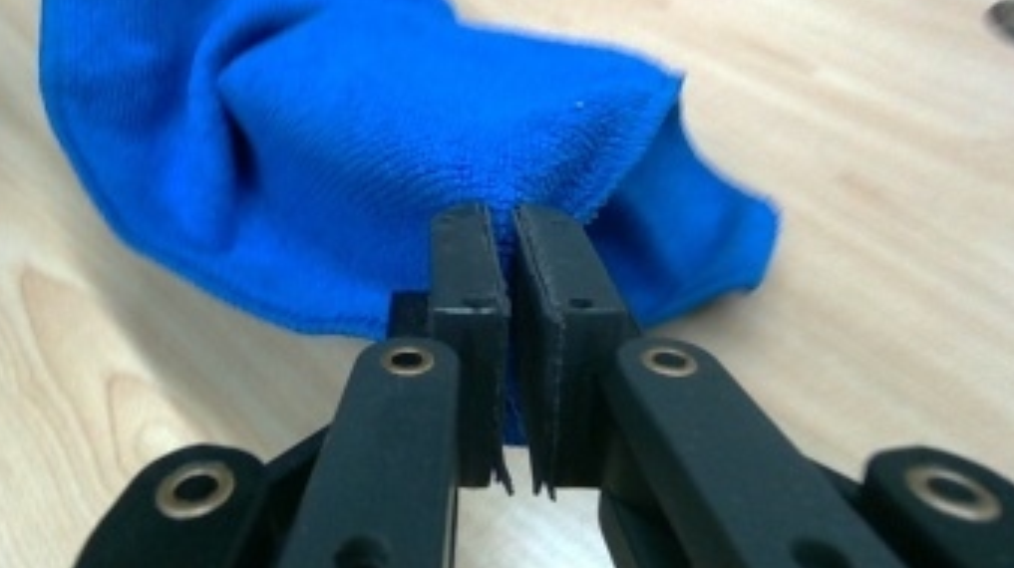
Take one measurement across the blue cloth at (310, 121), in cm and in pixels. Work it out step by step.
Real size ≈ 20.8 cm
Edge pixels: (43, 19), (738, 286)
Apparent size = √((738 − 43)² + (286 − 19)²) = 745 px
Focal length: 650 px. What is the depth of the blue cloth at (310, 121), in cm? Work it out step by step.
Distance = focal length × real size ÷ apparent size = 650 × 20.8 ÷ 745 = 18.1 cm
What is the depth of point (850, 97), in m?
0.264
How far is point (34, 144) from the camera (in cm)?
25.4
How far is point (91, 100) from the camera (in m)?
0.178
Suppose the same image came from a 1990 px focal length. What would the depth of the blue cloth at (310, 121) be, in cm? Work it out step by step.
Distance = focal length × real size ÷ apparent size = 1990 × 20.8 ÷ 745 = 55.6 cm
